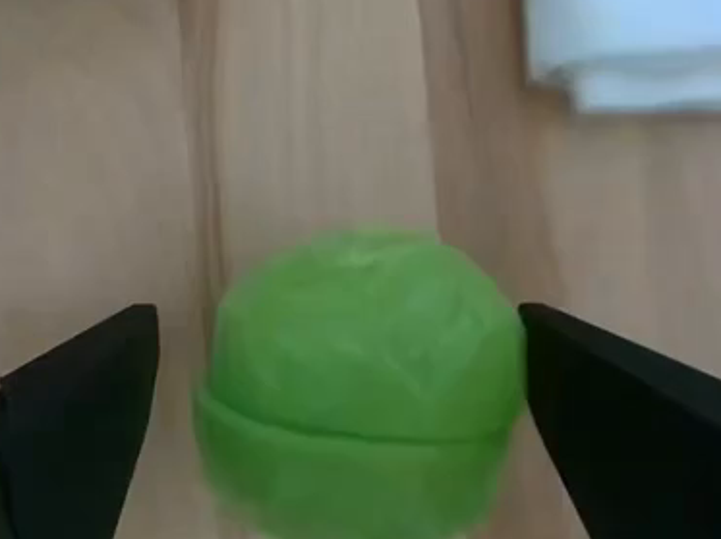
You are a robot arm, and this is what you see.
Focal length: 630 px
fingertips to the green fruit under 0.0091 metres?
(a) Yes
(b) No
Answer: (b) No
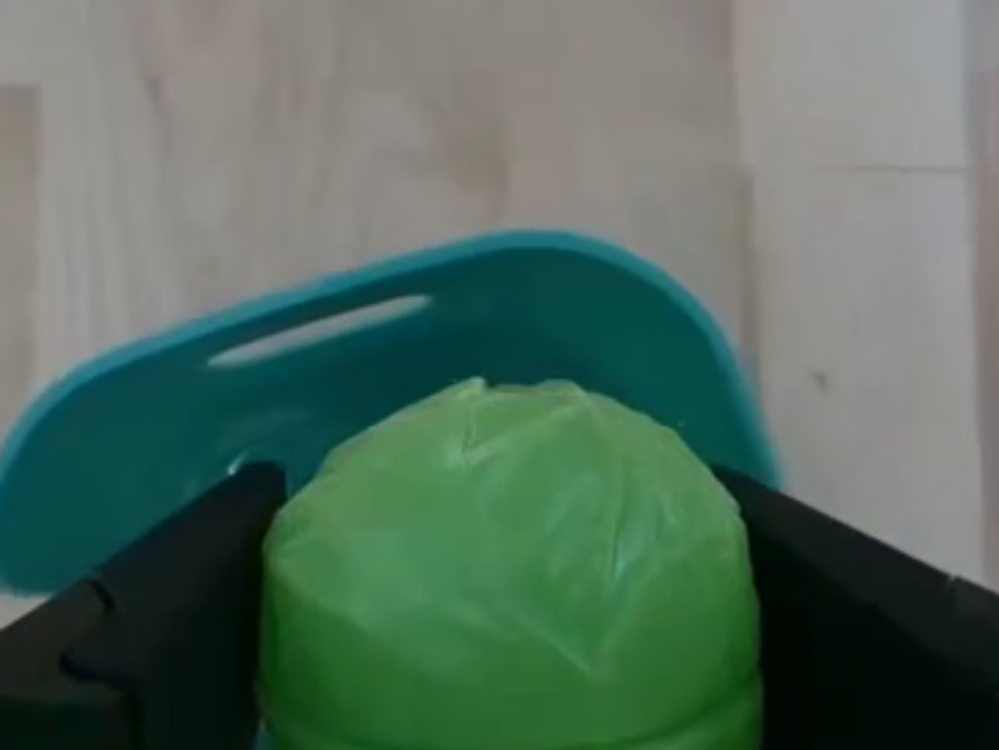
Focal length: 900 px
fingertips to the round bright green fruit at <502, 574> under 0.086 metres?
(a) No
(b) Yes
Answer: (b) Yes
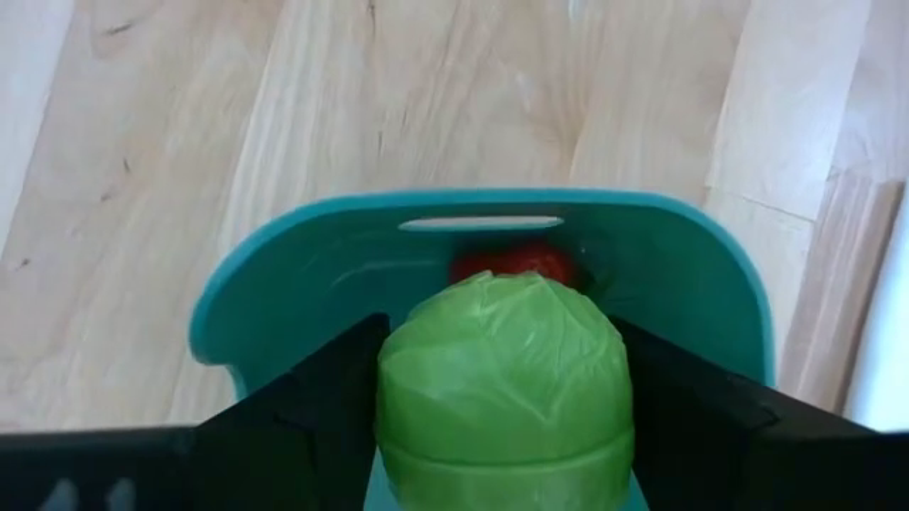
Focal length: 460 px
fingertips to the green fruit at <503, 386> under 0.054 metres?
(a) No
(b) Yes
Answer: (b) Yes
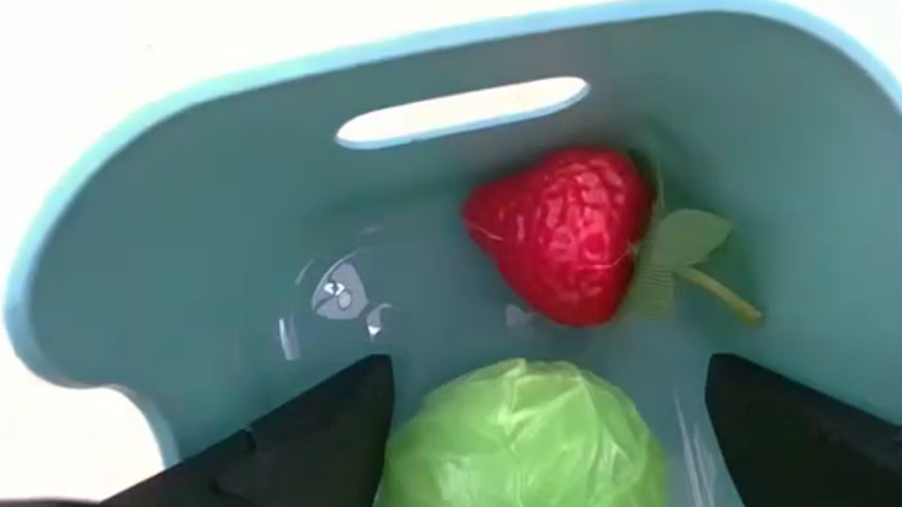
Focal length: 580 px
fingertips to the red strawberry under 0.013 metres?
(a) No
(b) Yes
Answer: (a) No
